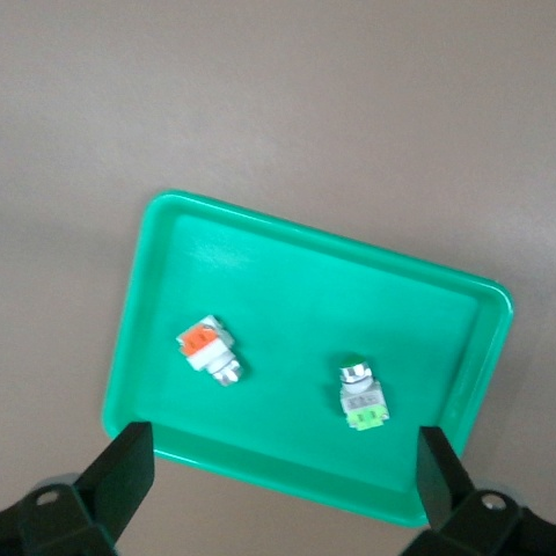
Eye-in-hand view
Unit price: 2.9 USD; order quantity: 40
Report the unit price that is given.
The unit price is 2.9 USD.
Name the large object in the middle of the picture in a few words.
A green rectangular tray
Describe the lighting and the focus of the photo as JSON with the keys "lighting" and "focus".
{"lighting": "soft and fairly even", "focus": "slightly soft"}
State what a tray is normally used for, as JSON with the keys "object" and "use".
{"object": "tray", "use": "holding or carrying items"}
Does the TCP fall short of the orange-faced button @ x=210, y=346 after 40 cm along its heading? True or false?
False
